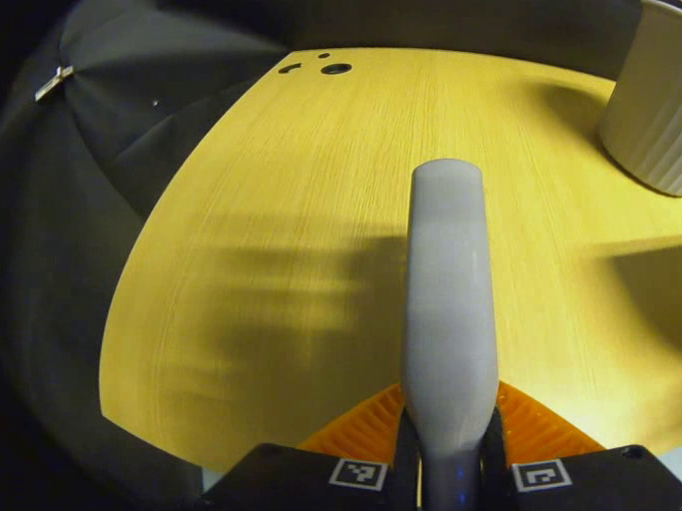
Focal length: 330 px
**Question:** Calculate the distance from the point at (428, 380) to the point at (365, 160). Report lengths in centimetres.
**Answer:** 27.9 centimetres

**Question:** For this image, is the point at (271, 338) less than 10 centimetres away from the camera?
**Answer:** nope

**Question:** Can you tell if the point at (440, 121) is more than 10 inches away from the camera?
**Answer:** yep

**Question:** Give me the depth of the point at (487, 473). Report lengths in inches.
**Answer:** 2.7 inches

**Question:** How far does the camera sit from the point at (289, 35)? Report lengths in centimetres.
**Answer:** 54.2 centimetres

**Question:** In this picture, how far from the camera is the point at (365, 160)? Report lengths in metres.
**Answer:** 0.328 metres

